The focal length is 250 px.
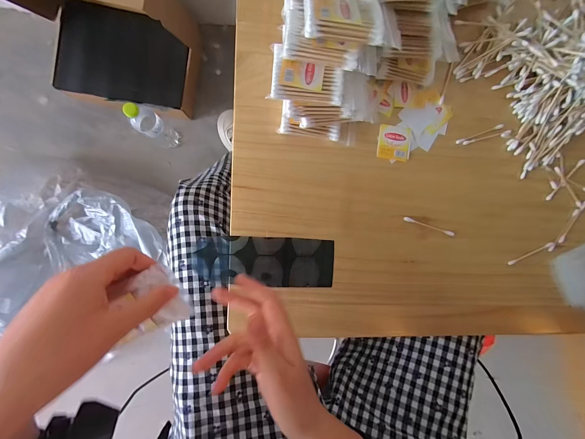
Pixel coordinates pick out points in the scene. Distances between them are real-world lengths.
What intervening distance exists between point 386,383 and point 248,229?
11.81 inches

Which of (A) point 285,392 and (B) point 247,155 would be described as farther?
(B) point 247,155

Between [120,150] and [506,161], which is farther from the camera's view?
[120,150]

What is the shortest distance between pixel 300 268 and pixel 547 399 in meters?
1.604

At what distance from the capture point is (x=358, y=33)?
224mm

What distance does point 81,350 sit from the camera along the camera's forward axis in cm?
16.5

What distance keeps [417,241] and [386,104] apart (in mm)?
182

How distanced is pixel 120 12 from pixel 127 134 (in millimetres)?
320

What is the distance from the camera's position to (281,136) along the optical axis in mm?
296

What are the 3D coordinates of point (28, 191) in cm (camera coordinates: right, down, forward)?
(-69.0, -7.3, 64.5)

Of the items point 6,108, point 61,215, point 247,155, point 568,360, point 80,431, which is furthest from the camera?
point 568,360

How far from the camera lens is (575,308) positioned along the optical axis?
0.348m

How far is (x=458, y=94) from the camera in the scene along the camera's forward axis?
0.328m

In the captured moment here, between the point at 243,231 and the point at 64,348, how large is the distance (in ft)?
0.594

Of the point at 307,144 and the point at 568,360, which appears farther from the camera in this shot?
the point at 568,360

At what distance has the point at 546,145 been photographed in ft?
1.091

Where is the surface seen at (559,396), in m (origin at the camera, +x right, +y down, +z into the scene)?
(1.182, 0.782, 1.093)

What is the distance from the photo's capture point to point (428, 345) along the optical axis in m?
0.363

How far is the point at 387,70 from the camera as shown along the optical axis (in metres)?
0.301

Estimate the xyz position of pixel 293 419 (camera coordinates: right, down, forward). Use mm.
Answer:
(1, 166, 206)

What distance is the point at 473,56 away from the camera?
1.073 feet

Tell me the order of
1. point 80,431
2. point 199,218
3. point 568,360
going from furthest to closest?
point 568,360 → point 199,218 → point 80,431

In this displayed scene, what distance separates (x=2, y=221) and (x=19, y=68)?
1.506 ft
